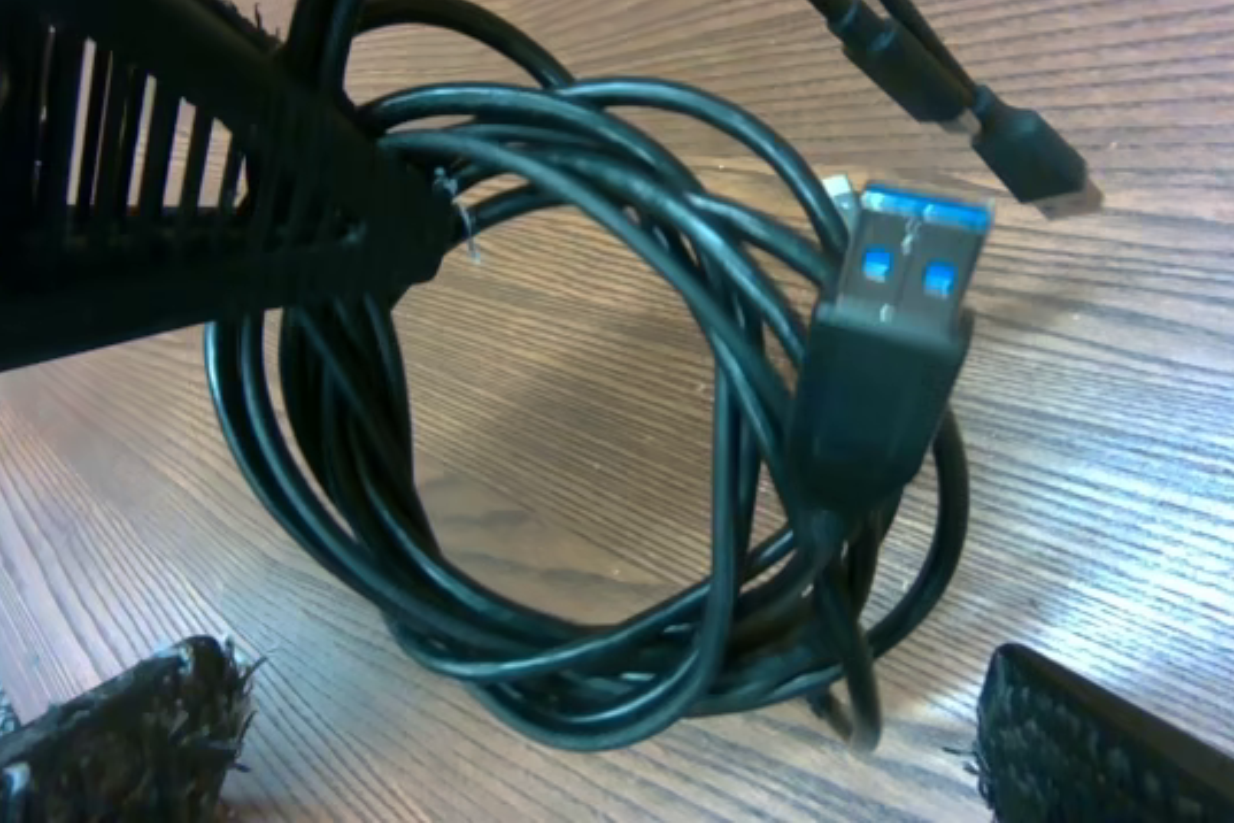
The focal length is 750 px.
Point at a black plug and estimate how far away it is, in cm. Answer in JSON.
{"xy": [890, 318], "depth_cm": 7.7}
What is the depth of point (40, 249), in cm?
9.2
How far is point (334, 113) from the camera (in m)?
0.10
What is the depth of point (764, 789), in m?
0.22
